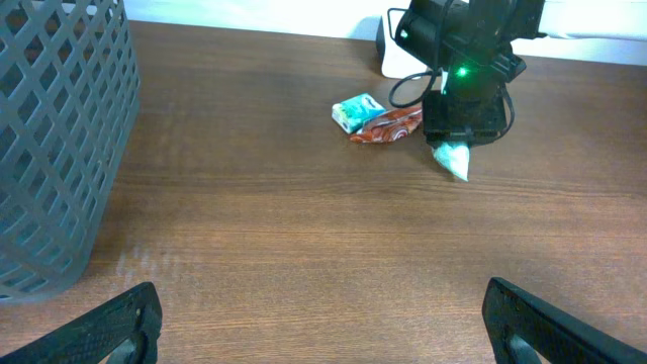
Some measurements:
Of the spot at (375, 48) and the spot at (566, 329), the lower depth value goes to the spot at (566, 329).
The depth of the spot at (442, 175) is 0.509 m.
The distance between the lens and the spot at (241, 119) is 0.522 m.
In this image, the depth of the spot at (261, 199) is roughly 0.437 m.
